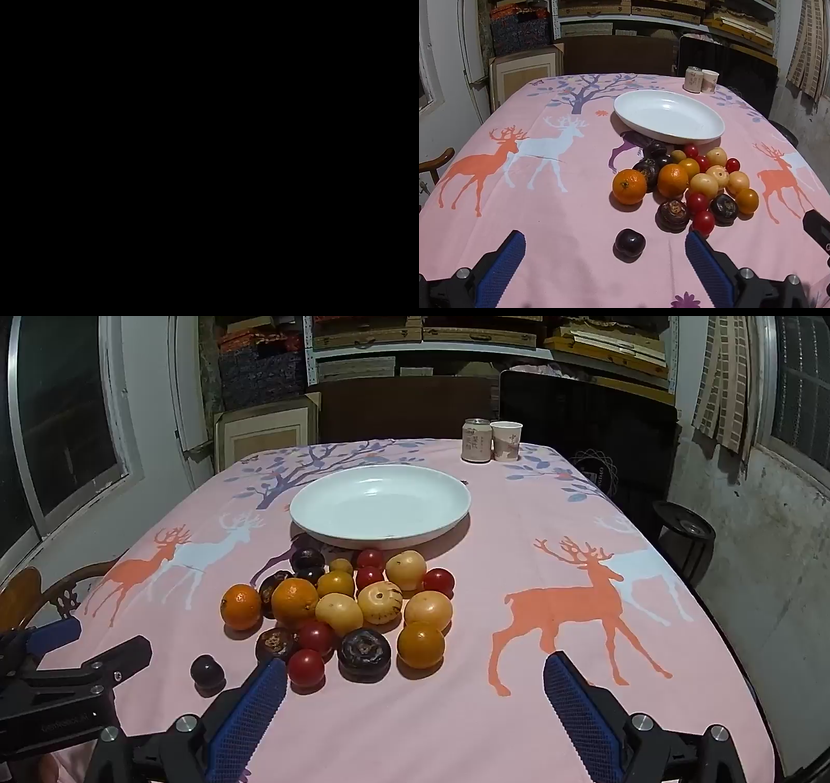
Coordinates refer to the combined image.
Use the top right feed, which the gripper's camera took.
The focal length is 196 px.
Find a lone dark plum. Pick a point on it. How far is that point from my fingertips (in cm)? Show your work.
Where the fingertips would meet: pixel (604, 229), depth ≈ 13.1 cm
Lone dark plum: pixel (629, 244), depth ≈ 19.1 cm
Forward = object depth - fingertip depth = 19.1 - 13.1 = 6.0 cm
Right of the fingertips ≈ 2.6 cm
Down from the fingertips ≈ 3.3 cm
Distance = √(forward² + right² + down²) = √(6.0² + 2.6² + 3.3²) = 7.3 cm
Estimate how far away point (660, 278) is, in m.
0.181
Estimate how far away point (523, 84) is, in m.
1.322
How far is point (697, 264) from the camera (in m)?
0.088
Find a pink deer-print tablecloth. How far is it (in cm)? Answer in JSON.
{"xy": [551, 274], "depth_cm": 18.5}
